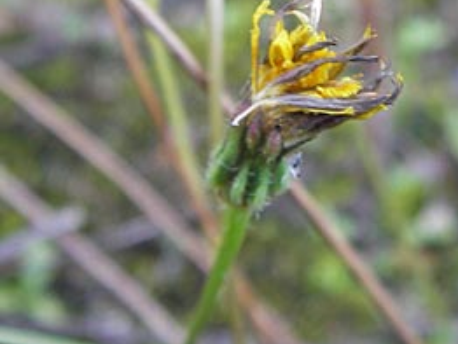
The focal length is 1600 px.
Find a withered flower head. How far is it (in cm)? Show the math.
Location: (296, 98)
Edge pixels: (224, 198), (367, 28)
Size in the image = sqrt((367 - 224)^2 + (198 - 28)^2) = 222 px
Real size: about 1.3 cm
Distance from the camera = focal length * real size / size in the image = 1600 * 1.3 / 222 = 9.4 cm
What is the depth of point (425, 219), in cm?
15.1
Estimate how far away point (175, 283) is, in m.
0.145
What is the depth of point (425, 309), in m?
0.142
